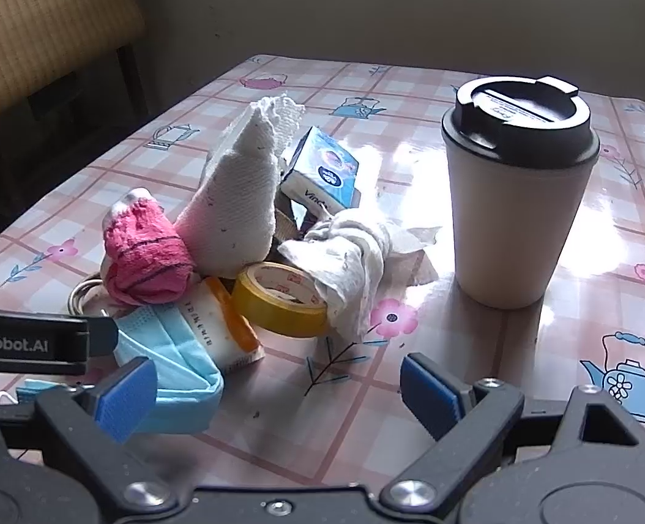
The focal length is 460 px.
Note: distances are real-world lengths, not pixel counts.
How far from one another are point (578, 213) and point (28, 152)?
62.69 inches

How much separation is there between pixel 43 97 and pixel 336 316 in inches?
41.81

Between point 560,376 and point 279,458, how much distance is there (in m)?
0.156

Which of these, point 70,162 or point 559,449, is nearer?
point 559,449

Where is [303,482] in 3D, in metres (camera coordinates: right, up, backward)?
(-0.007, -0.102, -0.193)

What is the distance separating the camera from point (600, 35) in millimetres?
891

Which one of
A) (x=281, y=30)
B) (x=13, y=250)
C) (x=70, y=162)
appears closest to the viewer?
(x=13, y=250)

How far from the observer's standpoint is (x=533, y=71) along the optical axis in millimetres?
1024

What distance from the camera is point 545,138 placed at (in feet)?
0.604

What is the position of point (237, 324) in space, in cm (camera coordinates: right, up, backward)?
(-4.6, -3.4, -24.2)

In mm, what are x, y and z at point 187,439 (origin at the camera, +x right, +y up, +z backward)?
(-67, -90, -211)

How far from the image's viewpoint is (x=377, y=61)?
1.137m

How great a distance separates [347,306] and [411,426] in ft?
0.223

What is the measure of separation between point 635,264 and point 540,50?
3.089 ft

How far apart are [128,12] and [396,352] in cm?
116.6

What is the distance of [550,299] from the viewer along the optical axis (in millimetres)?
266

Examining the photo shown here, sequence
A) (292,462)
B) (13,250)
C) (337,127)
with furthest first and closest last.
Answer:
(337,127) > (13,250) > (292,462)

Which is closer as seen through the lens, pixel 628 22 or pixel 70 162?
pixel 628 22

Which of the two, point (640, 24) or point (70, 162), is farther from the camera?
point (70, 162)

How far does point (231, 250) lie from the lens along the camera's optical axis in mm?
253

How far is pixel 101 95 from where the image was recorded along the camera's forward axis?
1341mm

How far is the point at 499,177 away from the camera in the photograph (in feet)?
0.658

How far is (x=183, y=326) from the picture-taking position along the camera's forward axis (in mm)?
225
